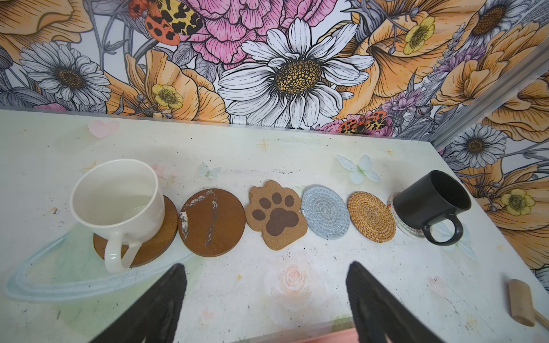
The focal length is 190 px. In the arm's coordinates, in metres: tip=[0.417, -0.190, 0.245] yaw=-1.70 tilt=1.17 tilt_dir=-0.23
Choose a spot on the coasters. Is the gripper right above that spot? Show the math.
Coasters: pixel (276, 215)
Where the gripper would land: (228, 316)
Gap right in the image ≈ 0.071 m
Gap up in the image ≈ 0.142 m
Image right, in the arm's axes = (cos(yaw), sin(yaw)) = (cos(-1.70), sin(-1.70)) = (-0.129, -0.992)
Image up, in the arm's axes = (-sin(yaw), cos(yaw)) = (0.992, -0.129)
Move = gap right × image right + gap up × image up = 0.071 × (-0.129, -0.992) + 0.142 × (0.992, -0.129) = (0.132, -0.089) m
New position = tip + move = (0.417, -0.190) + (0.132, -0.089) = (0.549, -0.279) m
Distance to move = √(0.132² + (-0.089)²) = 0.159 m
Lined up (within 0.02 m)? 0.159 ≥ 0.02, so no
